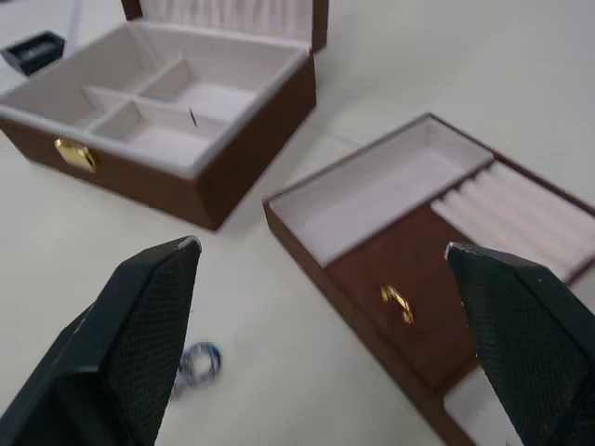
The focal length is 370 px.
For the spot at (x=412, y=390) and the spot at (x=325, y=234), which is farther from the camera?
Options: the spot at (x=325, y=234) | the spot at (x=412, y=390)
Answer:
the spot at (x=325, y=234)
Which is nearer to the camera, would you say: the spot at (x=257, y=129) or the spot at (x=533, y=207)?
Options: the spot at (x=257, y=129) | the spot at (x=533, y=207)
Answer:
the spot at (x=533, y=207)
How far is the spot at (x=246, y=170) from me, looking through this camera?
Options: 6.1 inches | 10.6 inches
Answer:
10.6 inches
